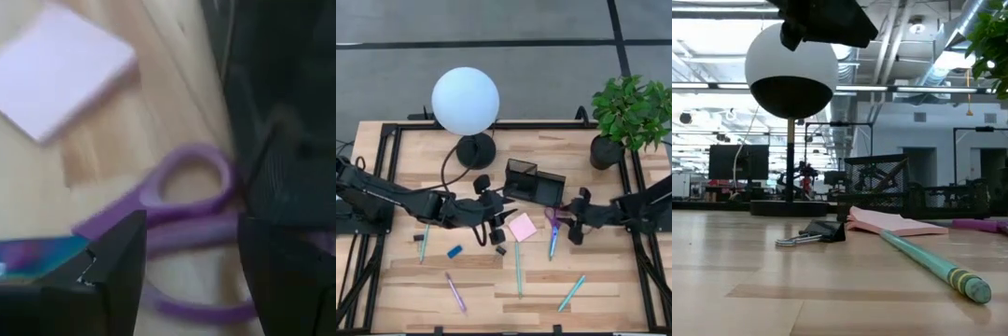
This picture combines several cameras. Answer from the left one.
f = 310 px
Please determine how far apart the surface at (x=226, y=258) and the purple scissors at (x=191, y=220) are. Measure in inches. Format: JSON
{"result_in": 0.8}

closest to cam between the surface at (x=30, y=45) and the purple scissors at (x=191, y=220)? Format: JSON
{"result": "purple scissors at (x=191, y=220)"}

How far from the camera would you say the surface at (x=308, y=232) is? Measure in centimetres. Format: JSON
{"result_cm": 12.4}

